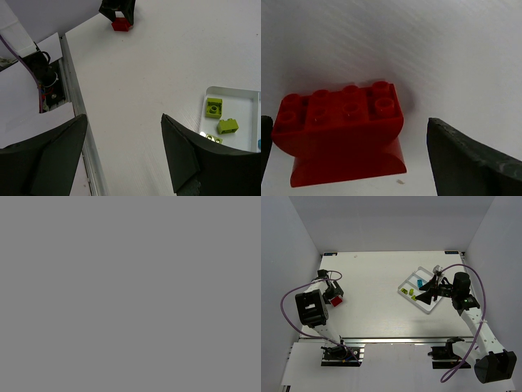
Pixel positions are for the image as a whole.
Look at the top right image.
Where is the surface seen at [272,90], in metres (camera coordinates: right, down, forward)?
(-0.066, -0.004, 0.148)

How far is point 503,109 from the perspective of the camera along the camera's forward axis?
180 millimetres

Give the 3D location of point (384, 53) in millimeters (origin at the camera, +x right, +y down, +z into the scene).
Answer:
(-4, -23, 146)

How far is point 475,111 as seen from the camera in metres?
0.177

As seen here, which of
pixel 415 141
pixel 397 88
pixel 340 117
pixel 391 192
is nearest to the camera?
pixel 340 117

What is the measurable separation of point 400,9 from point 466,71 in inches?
2.05

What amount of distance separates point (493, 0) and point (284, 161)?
154 millimetres

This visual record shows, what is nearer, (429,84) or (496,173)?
(496,173)

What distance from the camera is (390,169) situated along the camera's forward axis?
0.150 m

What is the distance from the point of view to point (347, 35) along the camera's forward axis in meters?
0.137

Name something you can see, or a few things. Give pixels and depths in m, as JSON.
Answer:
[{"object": "red lego", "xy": [343, 132], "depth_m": 0.131}]

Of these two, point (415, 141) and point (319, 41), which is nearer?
point (319, 41)

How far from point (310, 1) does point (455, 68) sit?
8.4 cm

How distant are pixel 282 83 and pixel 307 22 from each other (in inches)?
1.49

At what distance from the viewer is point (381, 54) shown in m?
0.145

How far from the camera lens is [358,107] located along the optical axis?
135 millimetres

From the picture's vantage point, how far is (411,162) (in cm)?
19.5

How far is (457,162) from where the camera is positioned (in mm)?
111
